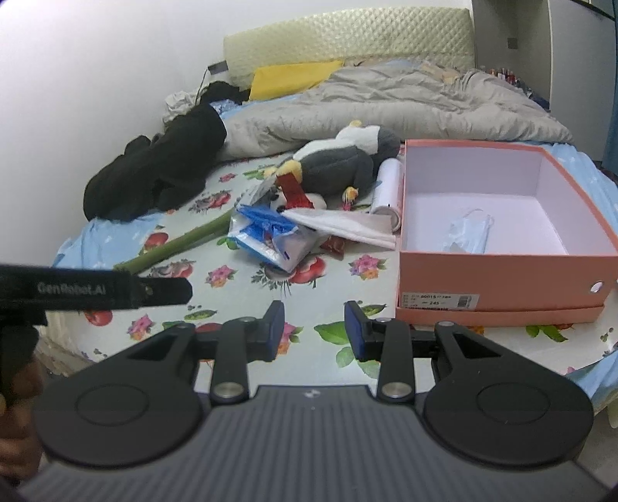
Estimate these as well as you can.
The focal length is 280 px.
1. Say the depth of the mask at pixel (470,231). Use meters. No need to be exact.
approx. 0.45 m
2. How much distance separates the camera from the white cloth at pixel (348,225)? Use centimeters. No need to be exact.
approx. 48 cm
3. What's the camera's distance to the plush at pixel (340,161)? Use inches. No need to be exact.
approx. 22 in
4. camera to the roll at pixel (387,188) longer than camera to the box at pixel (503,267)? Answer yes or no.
yes
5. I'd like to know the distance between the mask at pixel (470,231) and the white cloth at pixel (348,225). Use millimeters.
approx. 216 mm
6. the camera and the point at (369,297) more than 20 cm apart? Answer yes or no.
yes
